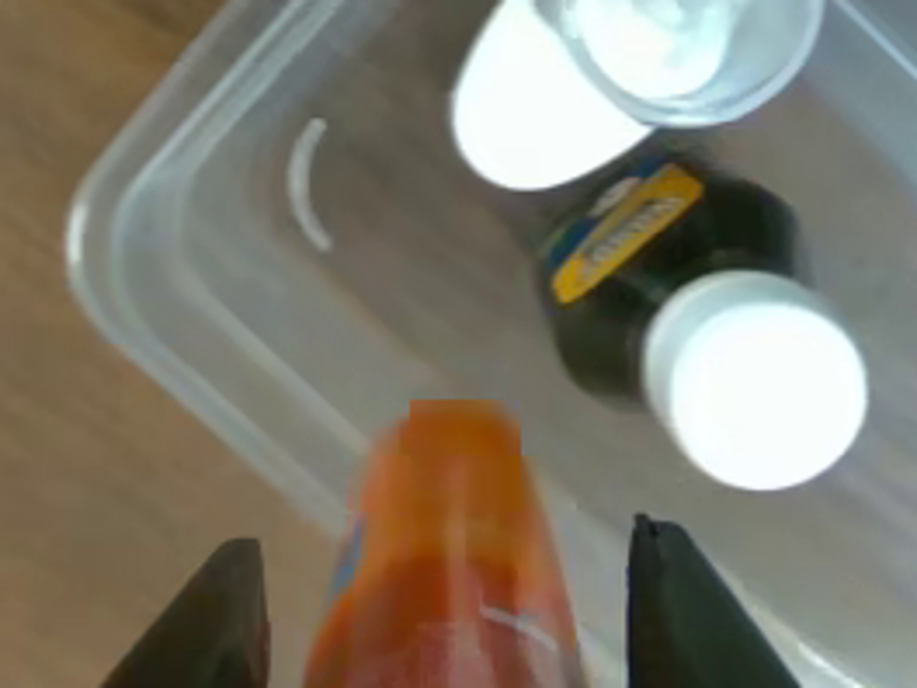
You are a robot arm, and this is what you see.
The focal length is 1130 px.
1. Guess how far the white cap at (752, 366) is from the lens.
~0.163m
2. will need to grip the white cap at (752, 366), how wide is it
~0.029m
